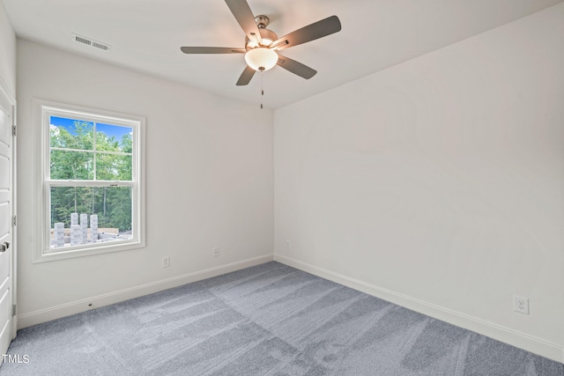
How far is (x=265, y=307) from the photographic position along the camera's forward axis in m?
2.81

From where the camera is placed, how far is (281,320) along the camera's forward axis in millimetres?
2561

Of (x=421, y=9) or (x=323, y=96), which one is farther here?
(x=323, y=96)

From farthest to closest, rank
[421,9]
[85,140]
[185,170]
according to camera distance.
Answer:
[185,170] > [85,140] > [421,9]

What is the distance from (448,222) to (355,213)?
1044 mm

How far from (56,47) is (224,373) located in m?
3.27

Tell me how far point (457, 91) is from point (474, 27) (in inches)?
20.2

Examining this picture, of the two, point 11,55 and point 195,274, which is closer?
point 11,55

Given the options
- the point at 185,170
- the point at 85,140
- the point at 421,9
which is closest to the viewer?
the point at 421,9

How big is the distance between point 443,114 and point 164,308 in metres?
3.50

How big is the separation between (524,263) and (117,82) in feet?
14.1

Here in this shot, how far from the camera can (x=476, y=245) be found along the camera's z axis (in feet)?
7.77

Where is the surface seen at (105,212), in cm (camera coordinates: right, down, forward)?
(-200, 28, 294)

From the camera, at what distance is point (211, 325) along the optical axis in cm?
246

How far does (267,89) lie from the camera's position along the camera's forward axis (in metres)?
3.55

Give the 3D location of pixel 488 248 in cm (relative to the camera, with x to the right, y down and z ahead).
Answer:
(183, 54, 230)

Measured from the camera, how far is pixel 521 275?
2139mm

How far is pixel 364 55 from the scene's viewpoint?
268 centimetres

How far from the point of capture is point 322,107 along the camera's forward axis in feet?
12.1

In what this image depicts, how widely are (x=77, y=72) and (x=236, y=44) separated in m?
1.68

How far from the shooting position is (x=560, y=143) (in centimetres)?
198

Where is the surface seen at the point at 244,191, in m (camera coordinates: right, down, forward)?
(-0.59, 0.06, 4.10)
